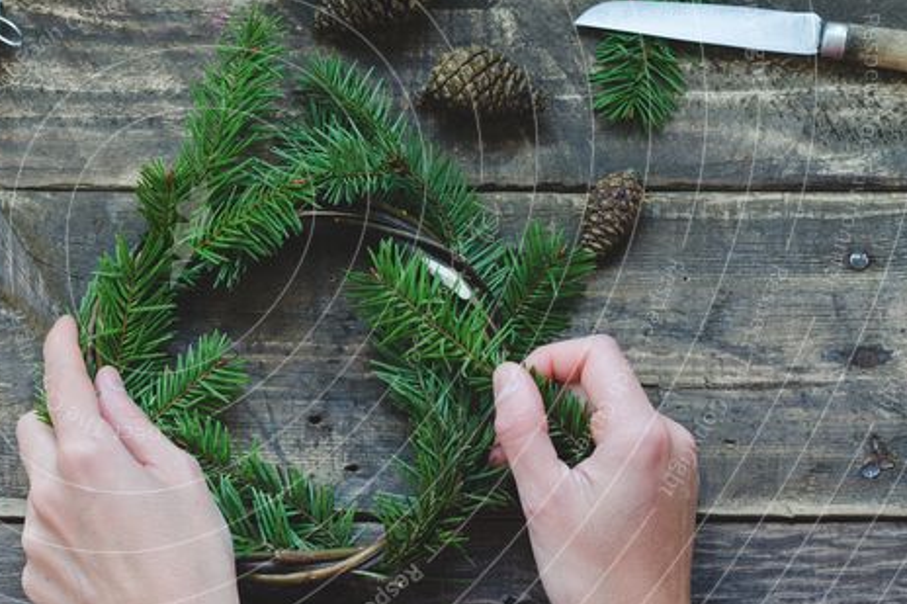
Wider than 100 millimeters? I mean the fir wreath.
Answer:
yes
